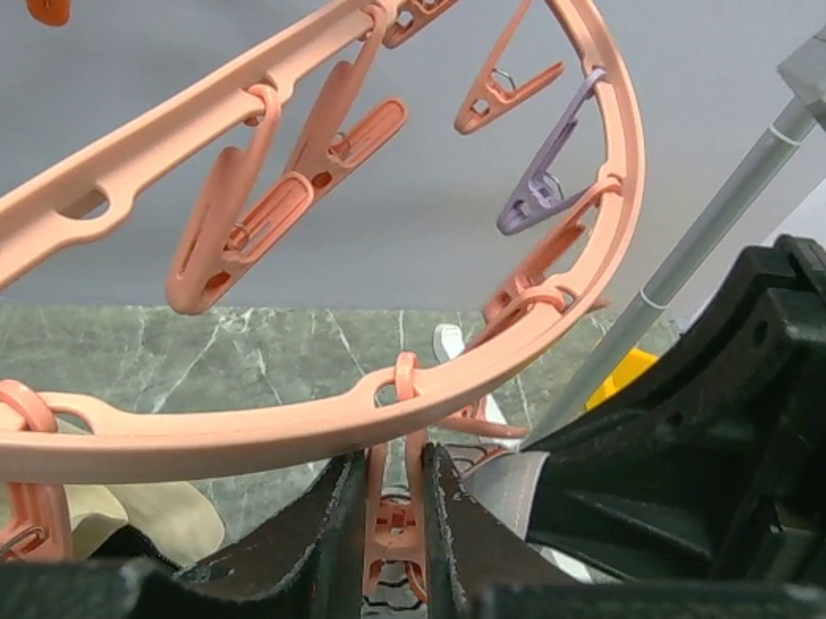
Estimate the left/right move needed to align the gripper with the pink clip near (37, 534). 2.9 inches to the left.
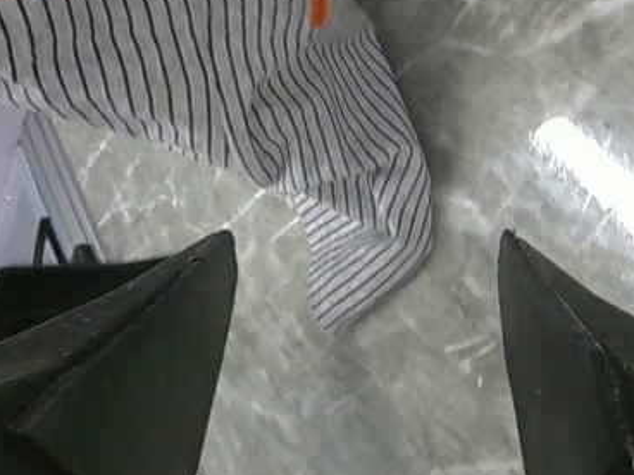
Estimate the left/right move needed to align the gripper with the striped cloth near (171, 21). 2.7 inches to the left.
